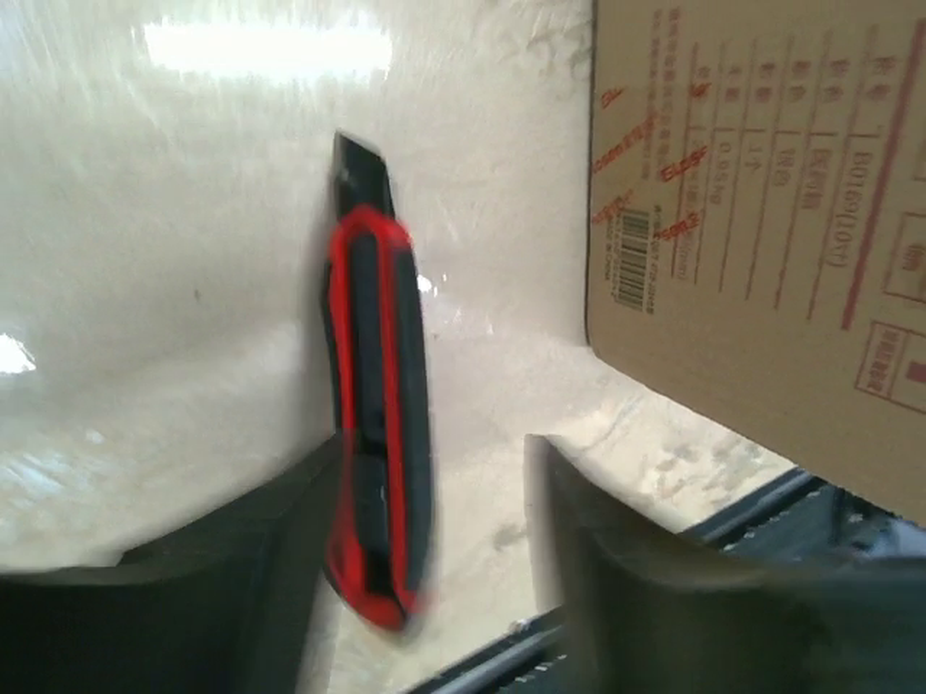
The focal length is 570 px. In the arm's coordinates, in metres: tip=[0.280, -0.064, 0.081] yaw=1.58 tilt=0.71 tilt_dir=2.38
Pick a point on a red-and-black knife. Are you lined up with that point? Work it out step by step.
Red-and-black knife: at (371, 304)
Going straight down, the gripper lands at: (388, 397)
Error right in the picture ≈ 0.001 m
Error up in the picture ≈ 0.026 m
Picture right, in the arm's axes = (cos(yaw), sin(yaw)) = (cos(1.58), sin(1.58)) = (-0.009, 1.000)
Picture up, in the arm's axes = (-sin(yaw), cos(yaw)) = (-1.000, -0.009)
Move = error right × picture right + error up × picture up = 0.001 × (-0.009, 1.000) + 0.026 × (-1.000, -0.009) = (-0.026, 0.001) m
Goal = tip + move = (0.280, -0.064) + (-0.026, 0.001) = (0.254, -0.063) m
Length of the move = √((-0.026)² + 0.001²) = 0.026 m
Lined up (within 0.02 m)? 0.026 ≥ 0.02, so no
